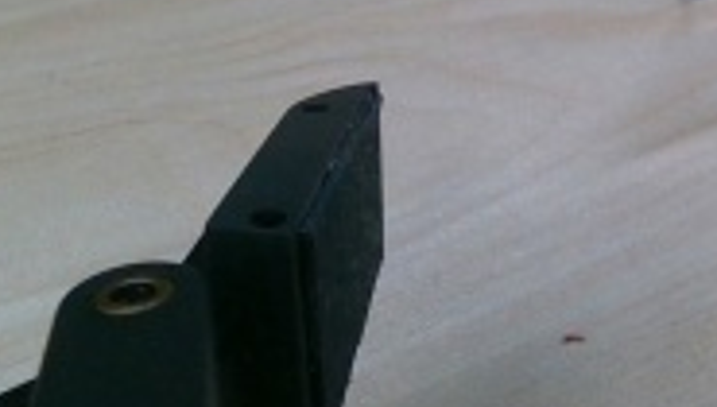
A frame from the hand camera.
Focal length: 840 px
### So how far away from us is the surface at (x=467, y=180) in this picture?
About 0.16m.

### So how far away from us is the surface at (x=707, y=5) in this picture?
About 0.18m.

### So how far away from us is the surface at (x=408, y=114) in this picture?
About 0.17m.

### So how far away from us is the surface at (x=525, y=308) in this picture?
About 0.15m.

